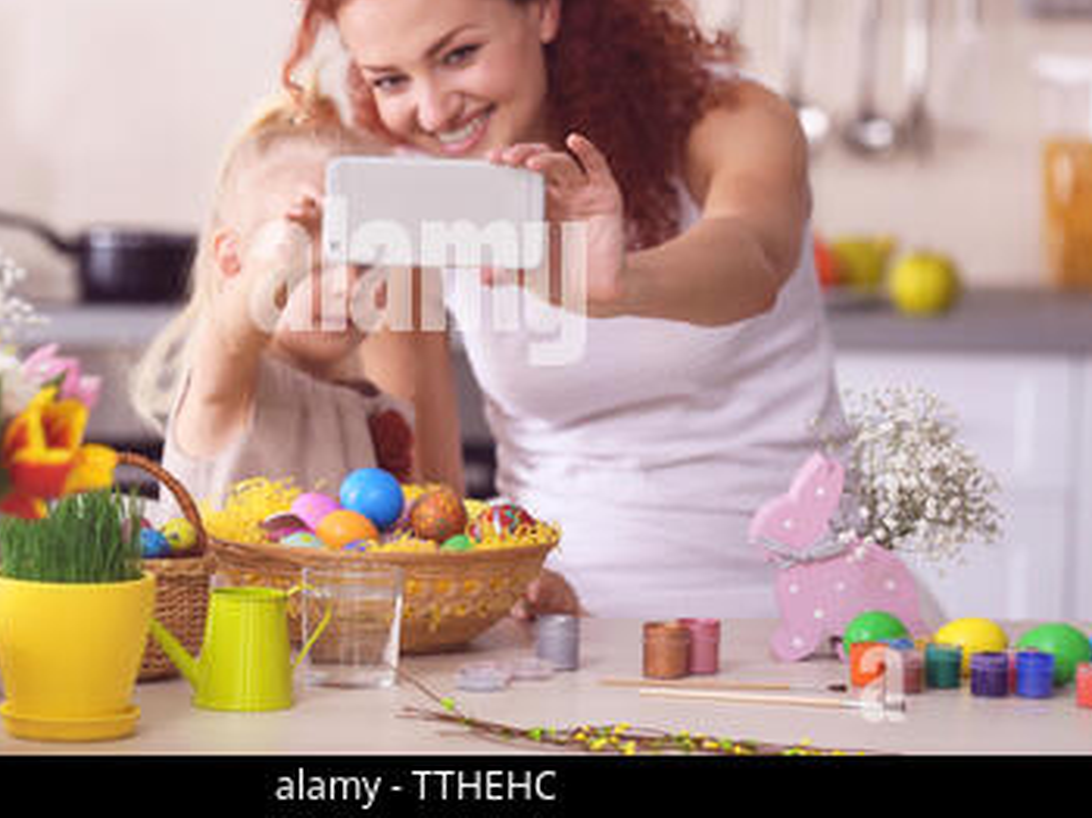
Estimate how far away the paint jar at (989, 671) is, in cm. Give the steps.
Edge pixels: (989, 651), (989, 698)
True span ≈ 3.2 cm
Apparent span = 698 − 651 = 47 px
Focal length ≈ 3420 px
Depth = focal length × true span / apparent span = 3420 × 3.2 / 47 = 232.9 cm
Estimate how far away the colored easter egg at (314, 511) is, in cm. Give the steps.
Edge pixels: (335, 498), (306, 528)
True span ≈ 3.0 cm
Apparent span = √((335 − 306)² + (528 − 498)²) = 42 px
Depth = focal length × true span / apparent span = 3420 × 3.0 / 42 = 244.3 cm
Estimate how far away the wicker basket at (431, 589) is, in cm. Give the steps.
Edge pixels: (211, 574), (539, 574)
True span ≈ 22.9 cm
Apparent span = 539 − 211 = 328 px
Depth = focal length × true span / apparent span = 3420 × 22.9 / 328 = 238.8 cm
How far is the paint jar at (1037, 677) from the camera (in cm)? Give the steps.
Edge pixels: (1033, 649), (1033, 699)
True span ≈ 3.4 cm
Apparent span = 699 − 649 = 50 px
Depth = focal length × true span / apparent span = 3420 × 3.4 / 50 = 232.6 cm
